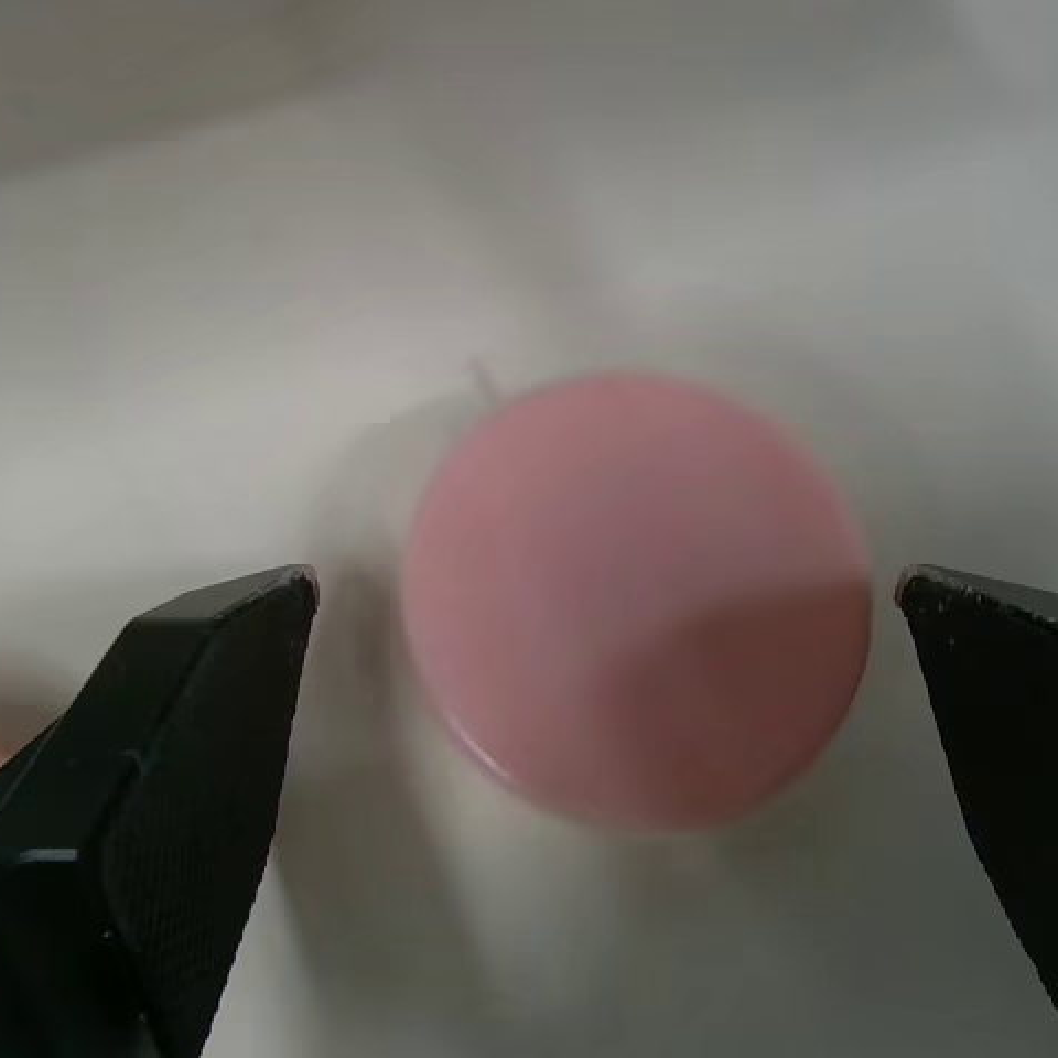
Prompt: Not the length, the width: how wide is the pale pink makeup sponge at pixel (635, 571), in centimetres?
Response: 5.2 cm

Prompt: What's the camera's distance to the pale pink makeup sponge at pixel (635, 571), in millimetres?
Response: 98 mm

